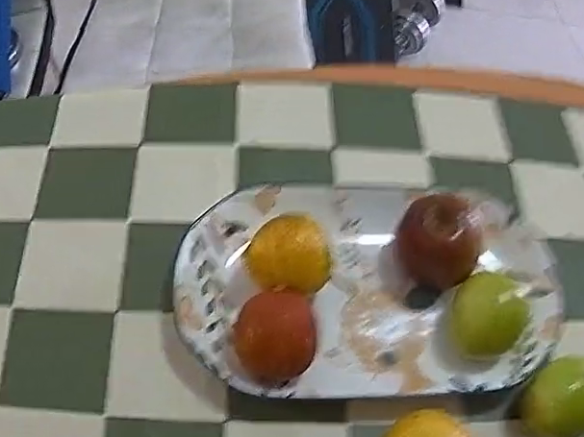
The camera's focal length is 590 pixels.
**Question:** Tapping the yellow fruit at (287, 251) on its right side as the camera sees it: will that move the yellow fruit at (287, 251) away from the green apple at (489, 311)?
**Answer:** Yes

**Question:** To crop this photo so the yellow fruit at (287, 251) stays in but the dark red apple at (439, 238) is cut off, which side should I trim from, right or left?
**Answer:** Right

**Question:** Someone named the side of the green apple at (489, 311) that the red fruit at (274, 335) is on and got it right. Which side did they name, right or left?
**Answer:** Left

